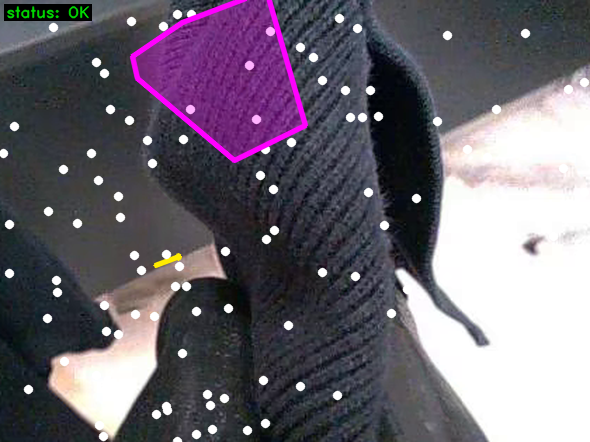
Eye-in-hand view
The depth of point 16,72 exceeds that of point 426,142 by 324 millimetres.
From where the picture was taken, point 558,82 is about 965 millimetres away.
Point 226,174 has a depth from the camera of 61 millimetres.
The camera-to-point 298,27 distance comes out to 59 millimetres.
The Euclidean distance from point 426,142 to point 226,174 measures 39 millimetres.
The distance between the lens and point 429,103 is 85 millimetres.
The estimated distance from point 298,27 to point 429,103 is 32 millimetres.
